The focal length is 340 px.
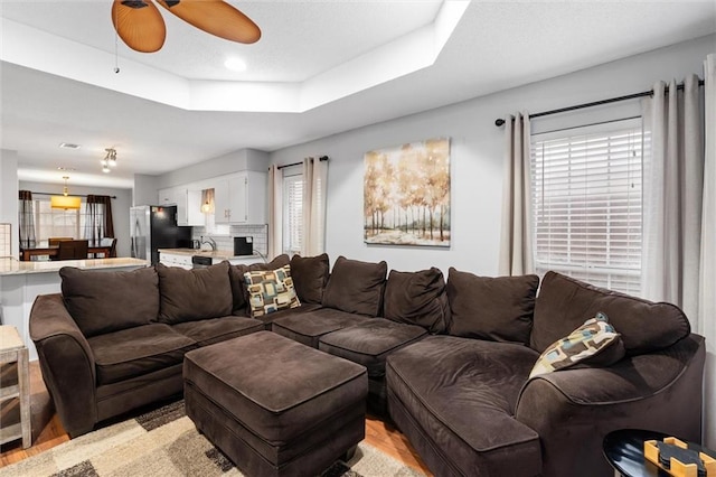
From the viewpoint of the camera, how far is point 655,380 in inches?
57.8

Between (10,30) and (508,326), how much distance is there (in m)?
4.08

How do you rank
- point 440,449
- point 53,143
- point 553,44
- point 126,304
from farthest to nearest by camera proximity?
point 53,143 > point 126,304 > point 553,44 > point 440,449

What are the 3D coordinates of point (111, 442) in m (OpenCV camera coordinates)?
(-1.47, 1.21, 2.05)

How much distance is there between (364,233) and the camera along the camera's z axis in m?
4.08

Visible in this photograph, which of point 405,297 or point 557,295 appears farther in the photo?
point 405,297

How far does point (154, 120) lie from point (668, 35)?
446 cm

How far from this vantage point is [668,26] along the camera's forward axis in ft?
6.80

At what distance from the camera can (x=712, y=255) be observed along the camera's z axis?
6.31ft

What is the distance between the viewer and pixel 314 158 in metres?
4.54

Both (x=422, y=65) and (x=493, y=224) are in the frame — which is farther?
(x=493, y=224)

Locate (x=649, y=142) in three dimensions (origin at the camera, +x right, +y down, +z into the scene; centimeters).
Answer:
(197, -65, 233)

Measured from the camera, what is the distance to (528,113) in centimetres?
285

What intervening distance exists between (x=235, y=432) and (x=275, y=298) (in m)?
1.77

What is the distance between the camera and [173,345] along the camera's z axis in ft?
8.18

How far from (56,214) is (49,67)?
900cm

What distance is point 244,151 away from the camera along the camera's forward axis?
5223 millimetres

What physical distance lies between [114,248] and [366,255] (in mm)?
8989

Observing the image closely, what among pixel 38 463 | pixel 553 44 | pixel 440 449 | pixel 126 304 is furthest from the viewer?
pixel 126 304

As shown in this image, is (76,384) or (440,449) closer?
(440,449)

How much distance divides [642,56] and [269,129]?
3534 millimetres

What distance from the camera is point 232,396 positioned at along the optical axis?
1.76 meters

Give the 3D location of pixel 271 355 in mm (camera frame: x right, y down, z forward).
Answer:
(-526, 710, 2094)
